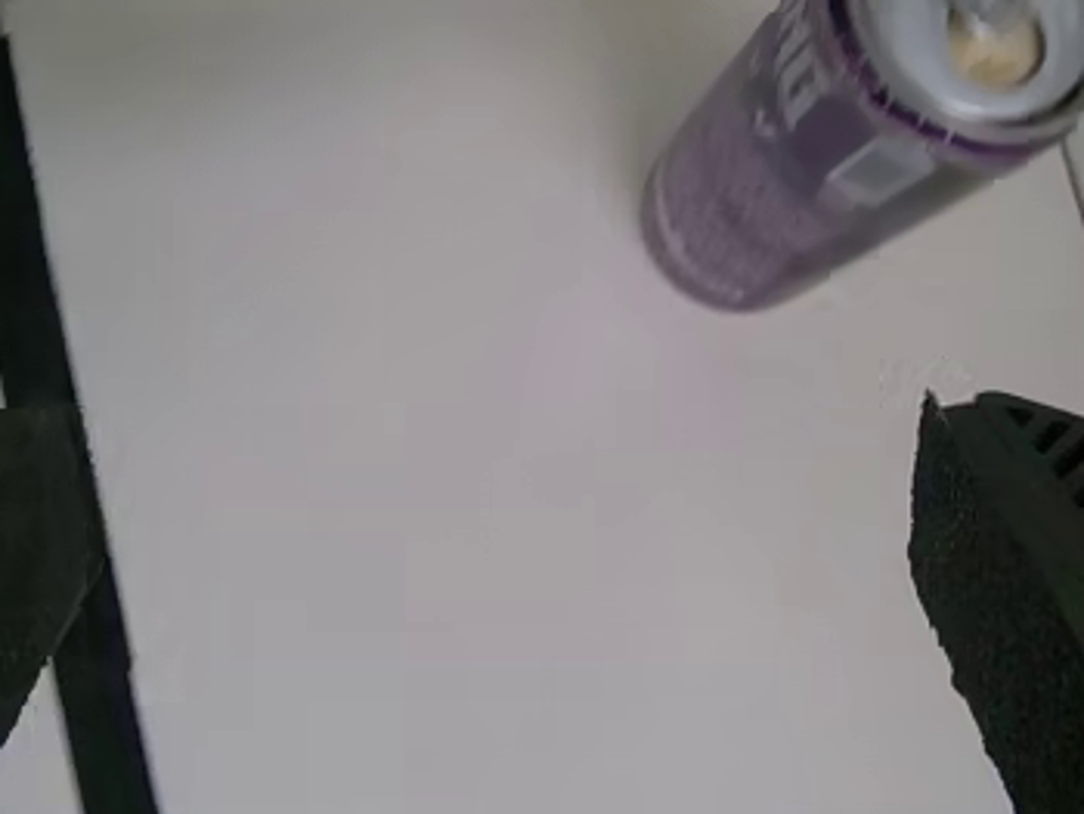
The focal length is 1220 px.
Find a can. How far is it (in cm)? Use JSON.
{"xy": [785, 174], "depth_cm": 25.3}
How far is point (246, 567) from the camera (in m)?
0.32
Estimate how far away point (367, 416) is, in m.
0.33
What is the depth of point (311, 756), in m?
0.31
